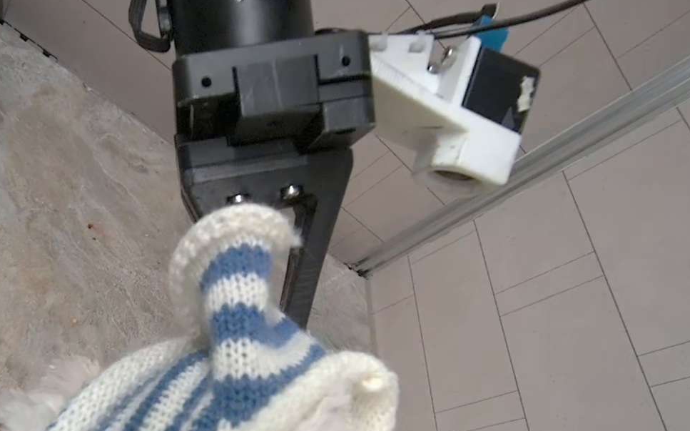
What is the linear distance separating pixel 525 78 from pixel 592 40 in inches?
23.74

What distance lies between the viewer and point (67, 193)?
1.620ft

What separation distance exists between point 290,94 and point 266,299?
0.289ft

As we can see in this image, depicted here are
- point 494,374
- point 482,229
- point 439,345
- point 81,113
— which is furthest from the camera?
point 482,229

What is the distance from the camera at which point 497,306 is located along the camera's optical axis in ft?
2.65

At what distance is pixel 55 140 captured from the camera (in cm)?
51.6

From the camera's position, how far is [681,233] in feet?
2.36

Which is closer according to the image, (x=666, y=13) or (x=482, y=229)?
(x=666, y=13)

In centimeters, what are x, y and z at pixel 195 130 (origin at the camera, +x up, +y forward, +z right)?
(2.9, 17.9, -5.5)

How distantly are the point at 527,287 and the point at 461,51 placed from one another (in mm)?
630

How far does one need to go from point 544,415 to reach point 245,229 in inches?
26.91

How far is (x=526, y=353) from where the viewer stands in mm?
743

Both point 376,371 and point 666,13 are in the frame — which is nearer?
point 376,371

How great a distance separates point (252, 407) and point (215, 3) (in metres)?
0.15

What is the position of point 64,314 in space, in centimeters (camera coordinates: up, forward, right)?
(-8.5, 41.8, -27.4)

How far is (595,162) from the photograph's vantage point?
0.84 meters

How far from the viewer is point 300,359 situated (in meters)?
0.09

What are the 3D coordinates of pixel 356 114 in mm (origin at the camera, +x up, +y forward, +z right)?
(30, 179, 1)

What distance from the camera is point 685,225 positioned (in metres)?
0.72

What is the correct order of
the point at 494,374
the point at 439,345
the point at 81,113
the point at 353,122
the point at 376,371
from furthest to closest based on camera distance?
the point at 439,345, the point at 494,374, the point at 81,113, the point at 353,122, the point at 376,371

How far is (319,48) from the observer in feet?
0.57

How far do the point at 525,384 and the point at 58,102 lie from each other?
27.64 inches

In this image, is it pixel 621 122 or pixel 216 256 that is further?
pixel 621 122
